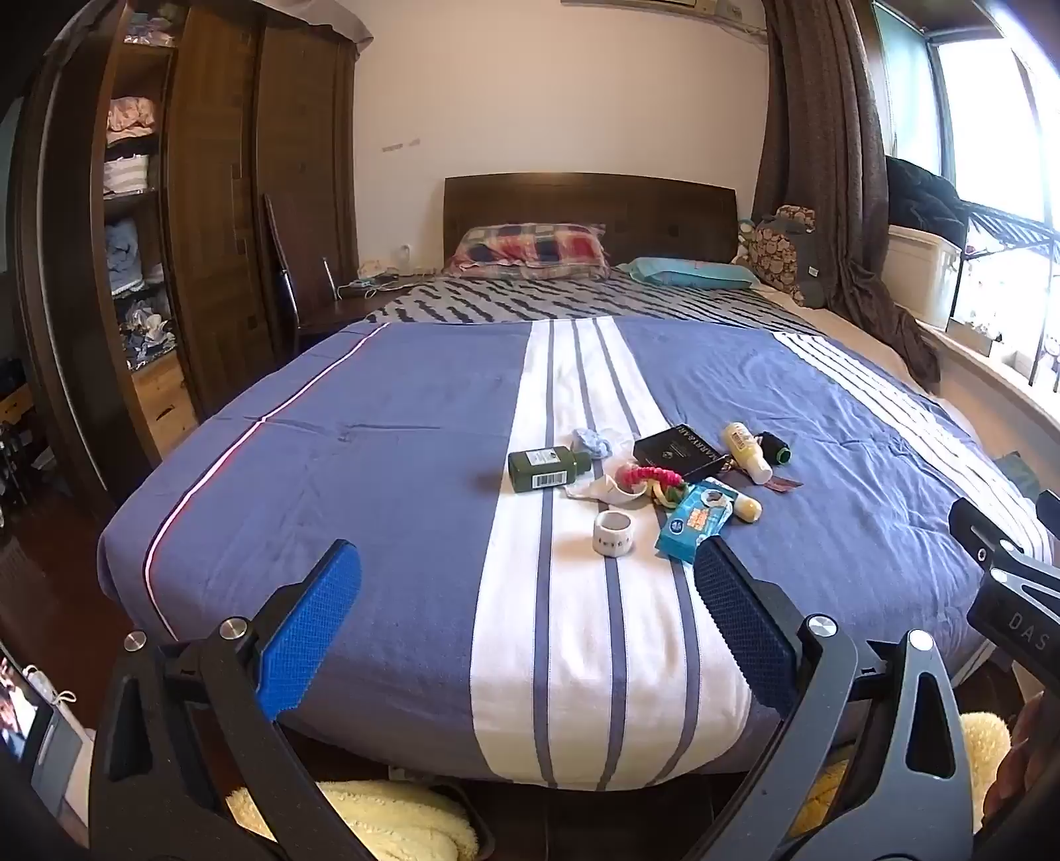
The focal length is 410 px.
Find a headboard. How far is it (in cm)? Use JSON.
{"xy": [649, 216], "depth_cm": 171.8}
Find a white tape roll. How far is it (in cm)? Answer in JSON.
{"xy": [613, 530], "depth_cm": 30.5}
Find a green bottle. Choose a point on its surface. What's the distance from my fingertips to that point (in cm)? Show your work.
Where the fingertips would meet: pixel (530, 534), depth ≈ 13.1 cm
Green bottle: pixel (542, 467), depth ≈ 38.9 cm
Ahead = object depth - fingertip depth = 38.9 - 13.1 = 25.8 cm
Right of the fingertips ≈ 1.1 cm
Down from the fingertips ≈ 0.4 cm
Distance = sqrt(ahead^2 + right^2 + down^2) = sqrt(25.8^2 + 1.1^2 + 0.4^2) = 25.8 cm
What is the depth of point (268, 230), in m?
1.228
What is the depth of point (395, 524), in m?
0.352
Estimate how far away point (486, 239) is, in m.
1.555
